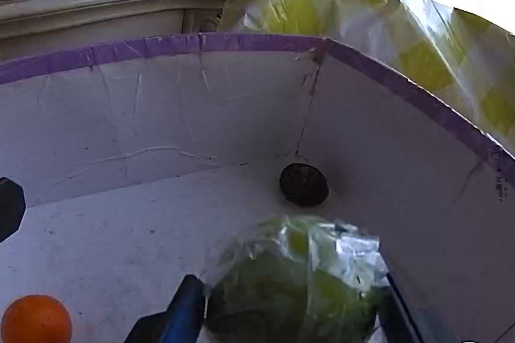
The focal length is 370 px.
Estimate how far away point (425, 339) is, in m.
0.081
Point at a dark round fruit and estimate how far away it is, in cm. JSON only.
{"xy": [302, 182], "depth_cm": 29.5}
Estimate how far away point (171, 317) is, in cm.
9.0
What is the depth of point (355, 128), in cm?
28.8
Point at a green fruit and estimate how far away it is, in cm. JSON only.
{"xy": [292, 308], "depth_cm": 9.3}
